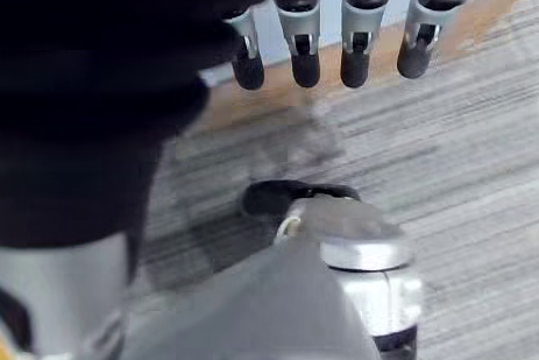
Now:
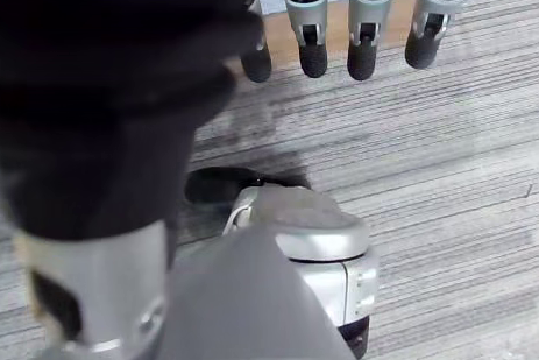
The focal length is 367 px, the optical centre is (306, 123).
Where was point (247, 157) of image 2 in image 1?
[323, 177]
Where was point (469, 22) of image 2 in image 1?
[522, 27]
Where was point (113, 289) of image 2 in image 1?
moved
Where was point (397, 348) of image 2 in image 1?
out of view
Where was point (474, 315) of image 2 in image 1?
out of view
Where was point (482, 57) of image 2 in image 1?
out of view
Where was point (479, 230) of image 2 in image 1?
out of view
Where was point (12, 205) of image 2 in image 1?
on the gripper
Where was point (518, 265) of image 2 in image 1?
out of view
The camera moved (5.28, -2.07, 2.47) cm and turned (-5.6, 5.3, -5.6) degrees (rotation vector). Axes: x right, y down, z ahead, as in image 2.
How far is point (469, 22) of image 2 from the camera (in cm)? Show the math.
Match in image 1: (522, 27)
Lens distortion: small
With the camera's turn undone = (522, 27) rotated by (5.6, -5.3, 5.6) degrees = (493, 13)
Shift in x = 493 − 469 = 24 px
Pixels from centre = 493 − 306 = 187 px
Depth = (focal length × move right − pixels from centre × move ahead) ÷ shift = (367 × 5.28 − 187 × 2.47) ÷ 24 = (1937.76 − 461.89) ÷ 24 = 1475.87 ÷ 24 = 61.5 cm
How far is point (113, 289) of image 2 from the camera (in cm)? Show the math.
Match in image 1: it moved, so can't triangulate
Depth ≈ 10.3 cm
